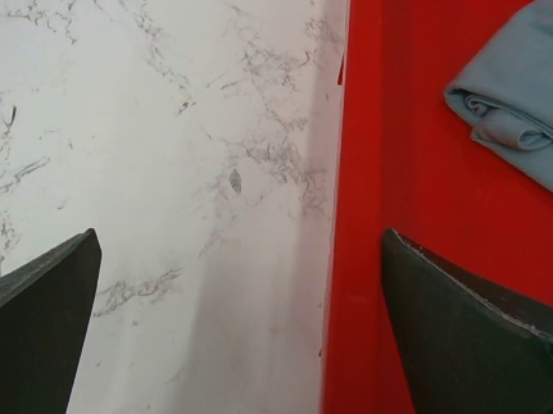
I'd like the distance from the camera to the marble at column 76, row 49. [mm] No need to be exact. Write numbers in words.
two hundred ninety-six millimetres
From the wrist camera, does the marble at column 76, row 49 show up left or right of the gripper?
left
